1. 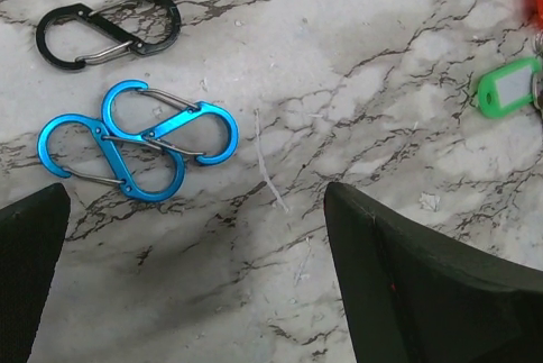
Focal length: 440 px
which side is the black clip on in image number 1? left
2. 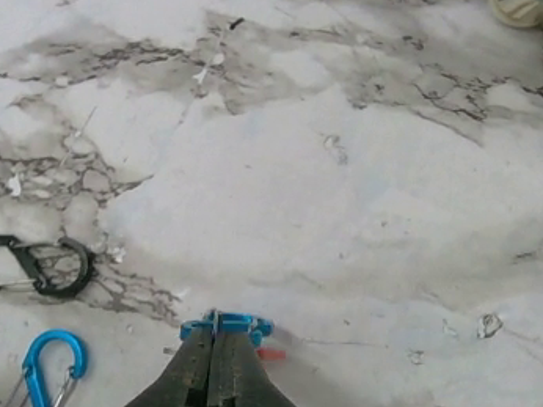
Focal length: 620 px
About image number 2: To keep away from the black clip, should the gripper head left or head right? right
